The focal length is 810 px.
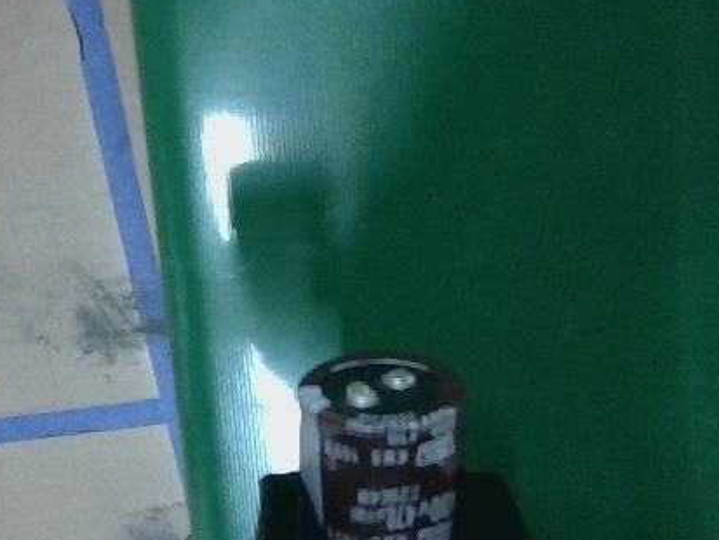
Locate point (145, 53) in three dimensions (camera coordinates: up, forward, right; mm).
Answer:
(48, 175, -47)

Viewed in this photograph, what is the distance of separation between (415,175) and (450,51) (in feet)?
0.093

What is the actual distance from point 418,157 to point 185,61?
5.6cm

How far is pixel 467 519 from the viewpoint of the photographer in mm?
148

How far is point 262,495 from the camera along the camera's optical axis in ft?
0.497

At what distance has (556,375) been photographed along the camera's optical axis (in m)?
0.197

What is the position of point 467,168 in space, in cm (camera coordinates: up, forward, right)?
(2.3, 18.1, 2.4)

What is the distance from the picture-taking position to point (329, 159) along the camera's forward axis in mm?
181

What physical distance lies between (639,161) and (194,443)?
128 mm

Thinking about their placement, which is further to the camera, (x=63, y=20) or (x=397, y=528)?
(x=63, y=20)

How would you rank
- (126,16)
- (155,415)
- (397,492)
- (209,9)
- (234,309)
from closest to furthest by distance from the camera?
(397,492), (209,9), (234,309), (126,16), (155,415)

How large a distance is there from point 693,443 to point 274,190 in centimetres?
11.8

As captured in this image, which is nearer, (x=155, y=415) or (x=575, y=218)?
(x=575, y=218)

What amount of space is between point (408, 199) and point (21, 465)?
19.5cm

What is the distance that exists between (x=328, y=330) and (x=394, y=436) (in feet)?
0.202

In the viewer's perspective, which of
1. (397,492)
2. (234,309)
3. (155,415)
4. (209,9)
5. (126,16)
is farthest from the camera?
(155,415)

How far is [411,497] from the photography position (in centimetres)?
14.0

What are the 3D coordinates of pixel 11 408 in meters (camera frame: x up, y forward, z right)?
(-0.050, 0.286, -0.125)

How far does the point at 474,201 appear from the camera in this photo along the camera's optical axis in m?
0.184

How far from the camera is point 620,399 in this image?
7.80 inches

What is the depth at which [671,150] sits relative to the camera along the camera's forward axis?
0.588 feet

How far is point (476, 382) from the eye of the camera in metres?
0.198

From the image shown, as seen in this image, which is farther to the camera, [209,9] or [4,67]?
[4,67]
